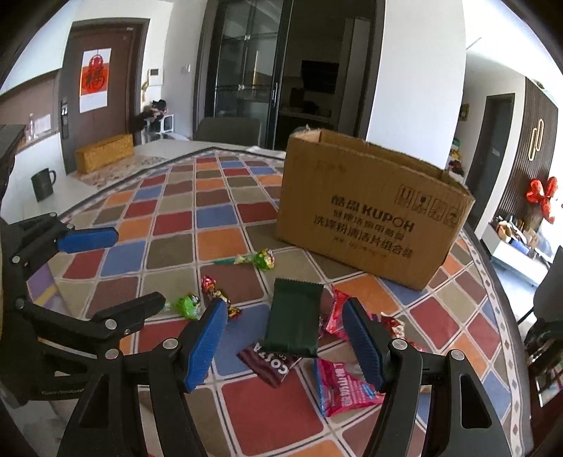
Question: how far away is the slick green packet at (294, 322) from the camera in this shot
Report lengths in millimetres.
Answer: The depth is 188 mm.

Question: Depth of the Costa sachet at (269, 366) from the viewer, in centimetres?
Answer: Around 16.3 cm.

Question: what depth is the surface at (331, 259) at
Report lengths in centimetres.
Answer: Roughly 29.7 cm.

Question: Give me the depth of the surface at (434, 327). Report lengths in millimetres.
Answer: Somewhere near 209 mm.

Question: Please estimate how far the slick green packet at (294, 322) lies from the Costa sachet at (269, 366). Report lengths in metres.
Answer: Roughly 0.047 m.

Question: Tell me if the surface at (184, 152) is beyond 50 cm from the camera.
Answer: Yes.

